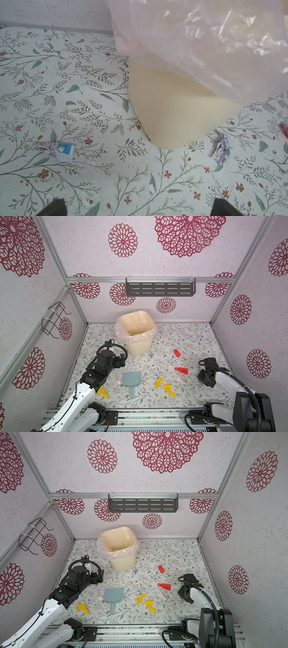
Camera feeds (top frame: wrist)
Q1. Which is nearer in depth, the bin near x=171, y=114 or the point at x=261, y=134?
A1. The bin near x=171, y=114 is closest.

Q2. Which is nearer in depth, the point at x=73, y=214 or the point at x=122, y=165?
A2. The point at x=73, y=214 is closest.

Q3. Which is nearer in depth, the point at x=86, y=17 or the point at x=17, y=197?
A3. The point at x=17, y=197 is closest.

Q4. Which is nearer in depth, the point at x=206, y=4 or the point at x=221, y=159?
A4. The point at x=206, y=4 is closest.

